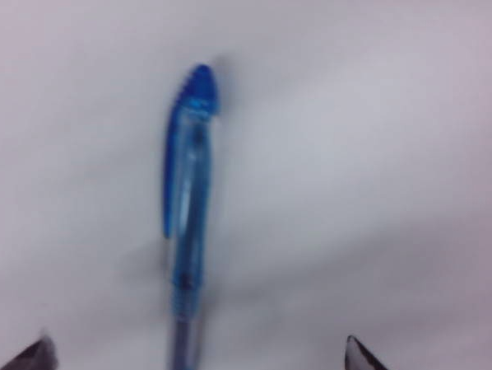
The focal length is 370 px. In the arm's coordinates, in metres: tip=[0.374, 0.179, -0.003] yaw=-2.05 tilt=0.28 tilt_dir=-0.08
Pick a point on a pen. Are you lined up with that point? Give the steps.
Pen: pixel (187, 152)
Going straight down, the gripper lands at: (222, 269)
Offset right in the picture ≈ -0.010 m
Offset up in the picture ≈ 0.042 m
Picture right, in the arm's axes = (cos(yaw), sin(yaw)) = (cos(-2.05), sin(-2.05)) = (-0.461, -0.887)
Picture up, in the arm's axes = (-sin(yaw), cos(yaw)) = (0.887, -0.461)
Move = offset right × picture right + offset up × picture up = -0.010 × (-0.461, -0.887) + 0.042 × (0.887, -0.461) = (0.042, -0.010) m
New position = tip + move = (0.374, 0.179) + (0.042, -0.010) = (0.416, 0.169) m
Distance to move = √(0.042² + (-0.010)²) = 0.043 m
Lined up (within 0.02 m)? 0.043 ≥ 0.02, so no
